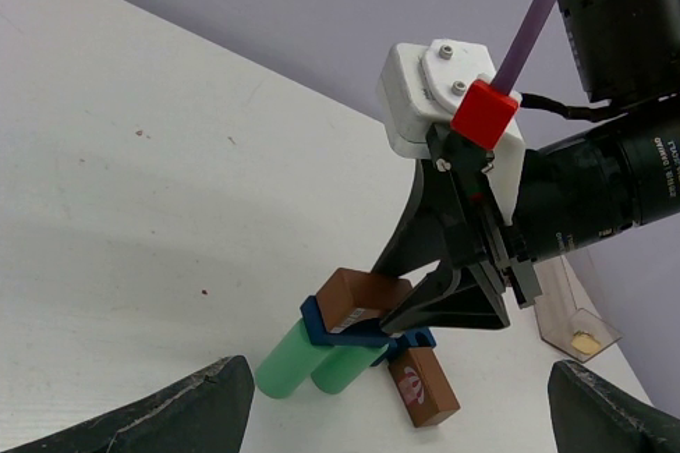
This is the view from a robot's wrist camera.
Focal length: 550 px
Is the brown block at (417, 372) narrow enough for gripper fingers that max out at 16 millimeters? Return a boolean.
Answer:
false
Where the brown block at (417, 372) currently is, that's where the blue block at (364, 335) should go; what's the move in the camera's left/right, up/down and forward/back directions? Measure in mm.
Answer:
34 millimeters right, 35 millimeters down, 90 millimeters forward
